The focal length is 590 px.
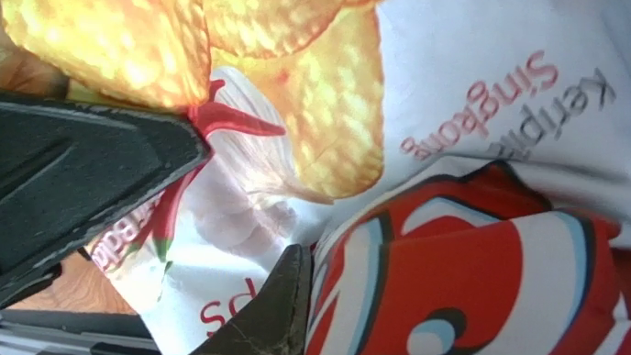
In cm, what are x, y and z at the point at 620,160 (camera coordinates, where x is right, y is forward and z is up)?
(6.1, 11.6, 0.3)

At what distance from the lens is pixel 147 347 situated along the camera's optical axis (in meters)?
0.428

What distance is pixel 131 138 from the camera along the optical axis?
15.5 cm

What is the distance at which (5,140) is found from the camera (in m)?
0.158

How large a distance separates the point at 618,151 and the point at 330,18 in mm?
67

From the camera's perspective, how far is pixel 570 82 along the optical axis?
0.118 meters

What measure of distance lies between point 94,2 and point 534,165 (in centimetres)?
10.5

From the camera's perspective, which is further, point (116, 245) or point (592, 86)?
point (116, 245)

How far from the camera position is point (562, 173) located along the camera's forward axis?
121 millimetres

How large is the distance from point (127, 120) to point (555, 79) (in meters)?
0.103

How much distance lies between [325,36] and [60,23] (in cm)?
6.6

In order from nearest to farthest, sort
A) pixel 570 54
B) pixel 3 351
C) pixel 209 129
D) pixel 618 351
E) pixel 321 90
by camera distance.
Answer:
1. pixel 618 351
2. pixel 570 54
3. pixel 321 90
4. pixel 209 129
5. pixel 3 351

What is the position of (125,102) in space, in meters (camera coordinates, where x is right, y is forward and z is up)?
(-0.050, 0.158, 0.020)

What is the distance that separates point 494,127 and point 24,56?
0.124m

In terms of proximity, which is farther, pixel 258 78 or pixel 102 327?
pixel 102 327

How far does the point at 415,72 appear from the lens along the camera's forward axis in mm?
126

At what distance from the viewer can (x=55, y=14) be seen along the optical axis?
0.468ft

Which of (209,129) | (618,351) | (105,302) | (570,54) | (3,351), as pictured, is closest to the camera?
(618,351)

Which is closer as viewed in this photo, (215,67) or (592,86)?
(592,86)

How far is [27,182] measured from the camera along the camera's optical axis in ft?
0.521

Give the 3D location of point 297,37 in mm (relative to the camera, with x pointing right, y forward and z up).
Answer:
(-4, 137, 32)

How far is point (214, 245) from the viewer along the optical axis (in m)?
0.167
